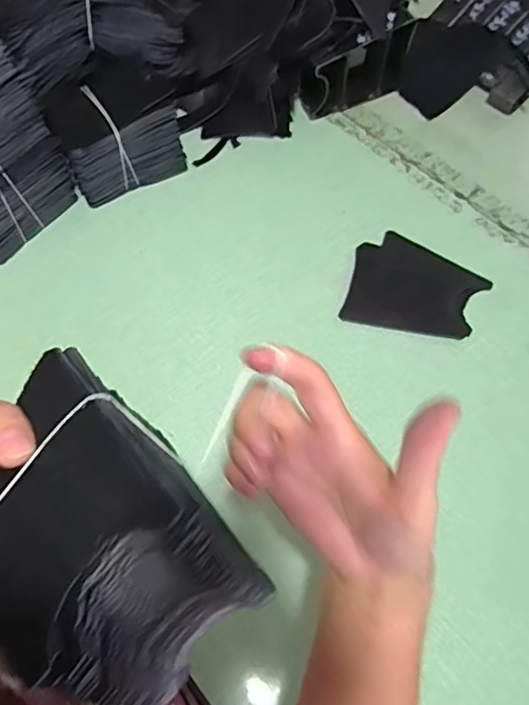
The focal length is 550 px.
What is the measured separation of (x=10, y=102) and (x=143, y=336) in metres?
0.25

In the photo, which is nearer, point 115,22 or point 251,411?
point 251,411

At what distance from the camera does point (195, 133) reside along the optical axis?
0.67 metres

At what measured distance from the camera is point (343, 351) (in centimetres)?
55.1

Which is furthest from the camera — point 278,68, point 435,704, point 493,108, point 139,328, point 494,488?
point 493,108

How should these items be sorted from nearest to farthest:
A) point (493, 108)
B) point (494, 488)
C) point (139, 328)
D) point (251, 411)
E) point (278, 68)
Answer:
point (251, 411)
point (494, 488)
point (139, 328)
point (278, 68)
point (493, 108)

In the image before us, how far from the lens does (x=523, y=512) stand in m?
0.49

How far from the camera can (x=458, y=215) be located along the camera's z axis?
0.63 metres

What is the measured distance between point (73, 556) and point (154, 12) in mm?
564

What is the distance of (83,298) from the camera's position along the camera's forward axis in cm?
57.5

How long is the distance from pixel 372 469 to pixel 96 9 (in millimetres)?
565

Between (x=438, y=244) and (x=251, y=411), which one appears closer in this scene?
(x=251, y=411)

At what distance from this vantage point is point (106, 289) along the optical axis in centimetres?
57.9

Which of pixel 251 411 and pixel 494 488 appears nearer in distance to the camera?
pixel 251 411

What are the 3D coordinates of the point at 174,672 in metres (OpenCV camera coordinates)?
(-0.042, 0.149, 0.256)

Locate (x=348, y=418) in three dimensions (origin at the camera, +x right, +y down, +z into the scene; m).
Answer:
(0.042, 0.033, 0.287)

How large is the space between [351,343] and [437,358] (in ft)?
0.27

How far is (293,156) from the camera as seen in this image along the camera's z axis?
662 mm

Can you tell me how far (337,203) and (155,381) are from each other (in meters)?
0.29

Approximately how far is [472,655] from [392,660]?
0.17 m

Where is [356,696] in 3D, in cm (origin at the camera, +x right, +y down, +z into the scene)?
(4.9, 18.7, 30.8)

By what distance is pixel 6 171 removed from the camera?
1.727ft

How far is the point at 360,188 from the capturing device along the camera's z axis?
637mm
